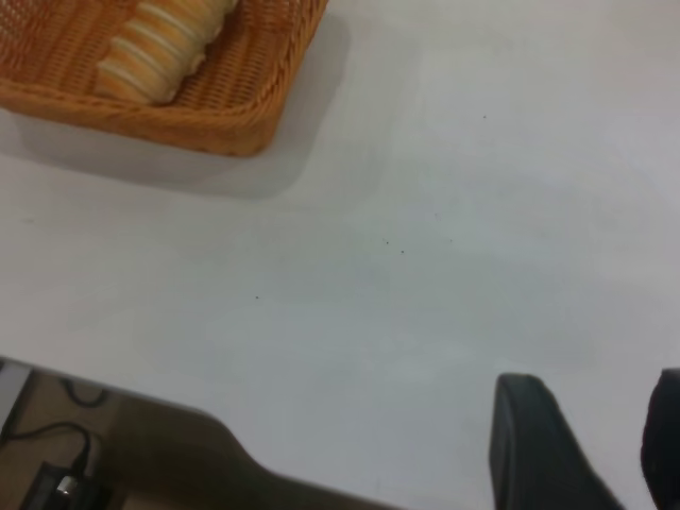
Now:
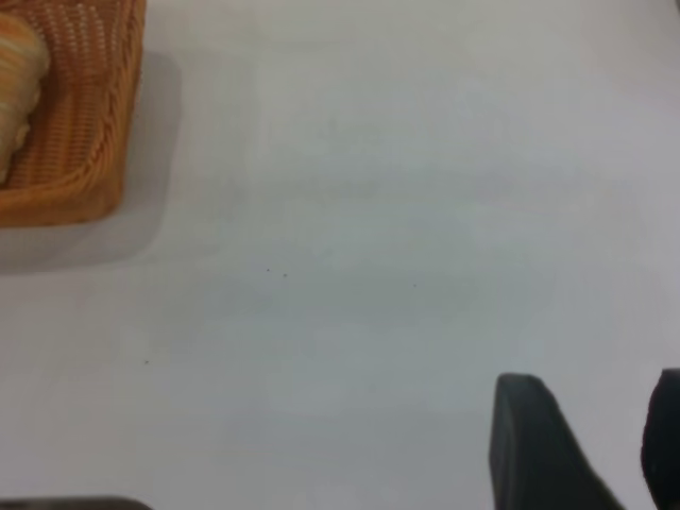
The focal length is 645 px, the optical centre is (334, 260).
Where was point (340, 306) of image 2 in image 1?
[450, 295]
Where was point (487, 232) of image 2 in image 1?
[618, 261]
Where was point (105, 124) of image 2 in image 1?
[280, 69]
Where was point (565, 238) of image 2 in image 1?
out of view
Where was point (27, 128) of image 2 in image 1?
[202, 57]
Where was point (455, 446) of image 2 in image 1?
hidden
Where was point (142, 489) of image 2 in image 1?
[228, 410]
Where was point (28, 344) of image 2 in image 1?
[158, 253]
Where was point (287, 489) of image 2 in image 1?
[359, 450]
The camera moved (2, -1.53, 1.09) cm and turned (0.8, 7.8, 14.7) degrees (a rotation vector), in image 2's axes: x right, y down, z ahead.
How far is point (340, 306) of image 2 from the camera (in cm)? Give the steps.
In image 1: (450, 295)
Lens distortion: small
Corrected for the turn = (450, 295) rotated by (-0.8, -7.8, -14.7) degrees = (368, 284)
Disparity in x = 368 − 340 = 28 px
Pixels from centre = 368 − 334 = 34 px
Depth = (focal length × move right − pixels from centre × move ahead) / disparity = (645 × 2 − 34 × 1.09) / 28 = (1290 − 37.06) / 28 = 1252.94 / 28 = 44.7 cm
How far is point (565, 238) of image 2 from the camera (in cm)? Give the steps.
In image 1: out of view, so can't triangulate
Estimated depth ≈ 47.0 cm
